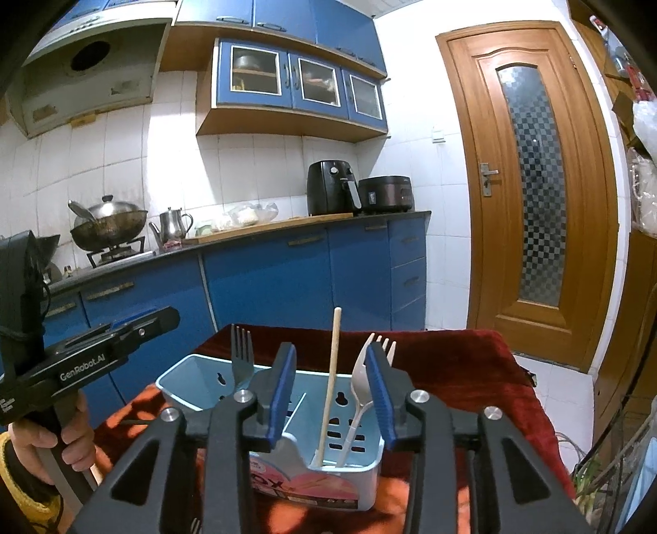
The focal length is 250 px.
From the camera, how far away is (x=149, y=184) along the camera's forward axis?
85.7cm

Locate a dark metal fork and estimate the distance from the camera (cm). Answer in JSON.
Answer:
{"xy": [240, 362], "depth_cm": 19.9}

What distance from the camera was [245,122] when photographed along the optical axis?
961 millimetres

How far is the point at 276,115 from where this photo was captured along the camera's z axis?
3.104ft

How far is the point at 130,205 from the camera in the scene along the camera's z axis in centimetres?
60.4

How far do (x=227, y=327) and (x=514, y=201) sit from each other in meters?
1.346

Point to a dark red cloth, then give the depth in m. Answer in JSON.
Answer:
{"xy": [452, 362], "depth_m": 0.328}

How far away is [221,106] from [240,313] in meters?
0.803

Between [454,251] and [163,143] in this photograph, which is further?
[454,251]

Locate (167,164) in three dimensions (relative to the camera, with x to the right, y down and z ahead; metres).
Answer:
(-0.749, -0.557, 0.892)

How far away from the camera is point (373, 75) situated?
1.185 meters

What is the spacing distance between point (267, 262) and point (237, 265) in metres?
0.102

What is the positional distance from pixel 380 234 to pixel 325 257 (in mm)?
343

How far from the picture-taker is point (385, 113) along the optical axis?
133.0cm

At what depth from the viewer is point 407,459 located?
0.199 meters

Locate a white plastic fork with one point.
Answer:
(361, 382)

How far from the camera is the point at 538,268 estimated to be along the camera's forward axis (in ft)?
3.143

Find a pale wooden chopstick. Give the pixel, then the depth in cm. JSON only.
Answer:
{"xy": [331, 386], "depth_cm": 17.7}

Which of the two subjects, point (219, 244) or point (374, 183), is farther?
point (374, 183)

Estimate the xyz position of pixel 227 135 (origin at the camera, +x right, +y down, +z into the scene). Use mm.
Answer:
(-518, -761, 1048)

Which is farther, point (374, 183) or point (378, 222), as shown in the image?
point (374, 183)

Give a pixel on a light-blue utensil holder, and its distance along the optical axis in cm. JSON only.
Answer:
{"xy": [197, 380], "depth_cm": 22.0}
